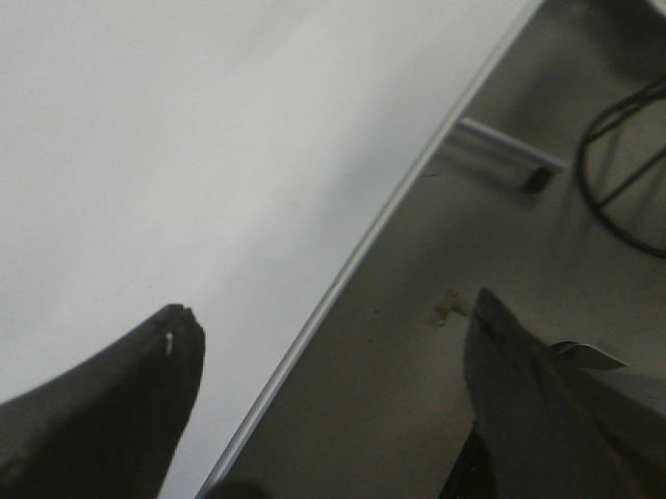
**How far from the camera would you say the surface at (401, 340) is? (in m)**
1.117

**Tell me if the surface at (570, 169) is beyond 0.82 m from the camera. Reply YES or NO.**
YES

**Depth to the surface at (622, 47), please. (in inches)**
53.7

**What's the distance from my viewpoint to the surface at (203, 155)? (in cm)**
38.5

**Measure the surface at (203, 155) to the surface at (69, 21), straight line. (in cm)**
12.2

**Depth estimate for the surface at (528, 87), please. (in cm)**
133.5

